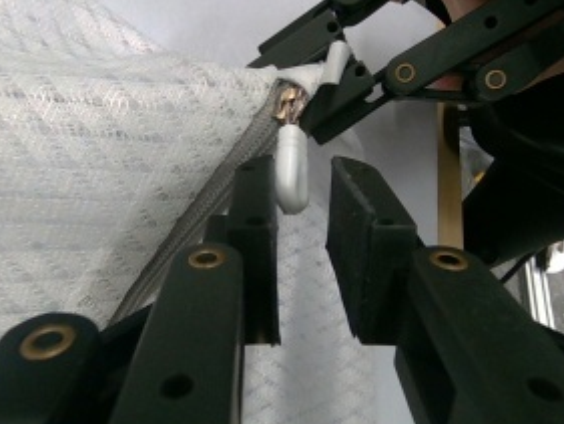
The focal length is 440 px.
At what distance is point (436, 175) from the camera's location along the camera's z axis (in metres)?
0.22

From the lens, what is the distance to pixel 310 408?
0.14m

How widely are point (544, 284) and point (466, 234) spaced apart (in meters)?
0.93

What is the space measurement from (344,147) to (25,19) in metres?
0.13

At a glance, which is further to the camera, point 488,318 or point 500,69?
point 500,69

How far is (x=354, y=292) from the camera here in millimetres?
87

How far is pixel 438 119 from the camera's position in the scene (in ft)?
0.79

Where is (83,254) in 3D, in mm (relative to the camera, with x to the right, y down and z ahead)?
(-60, 13, 129)

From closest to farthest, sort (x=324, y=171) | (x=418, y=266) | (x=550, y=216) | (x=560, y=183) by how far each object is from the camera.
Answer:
(x=418, y=266) → (x=324, y=171) → (x=560, y=183) → (x=550, y=216)

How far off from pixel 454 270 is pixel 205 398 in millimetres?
44

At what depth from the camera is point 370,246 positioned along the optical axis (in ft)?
0.26

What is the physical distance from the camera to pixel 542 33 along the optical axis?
0.360 ft

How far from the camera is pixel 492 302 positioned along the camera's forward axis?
0.206 feet

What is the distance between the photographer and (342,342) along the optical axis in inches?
6.19

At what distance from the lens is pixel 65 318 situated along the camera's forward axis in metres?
0.06

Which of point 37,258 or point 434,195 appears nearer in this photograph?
point 37,258

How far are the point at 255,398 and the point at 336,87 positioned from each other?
9.6 centimetres

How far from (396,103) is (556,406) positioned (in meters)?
0.20

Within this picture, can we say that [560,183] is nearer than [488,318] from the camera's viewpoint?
No

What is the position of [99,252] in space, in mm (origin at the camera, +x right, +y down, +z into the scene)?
(-55, 12, 130)

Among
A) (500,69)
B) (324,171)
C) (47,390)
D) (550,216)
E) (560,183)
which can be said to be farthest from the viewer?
(550,216)

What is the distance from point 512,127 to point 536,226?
12.7 centimetres

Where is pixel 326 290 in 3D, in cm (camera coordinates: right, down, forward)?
(1.6, 2.9, 16.2)
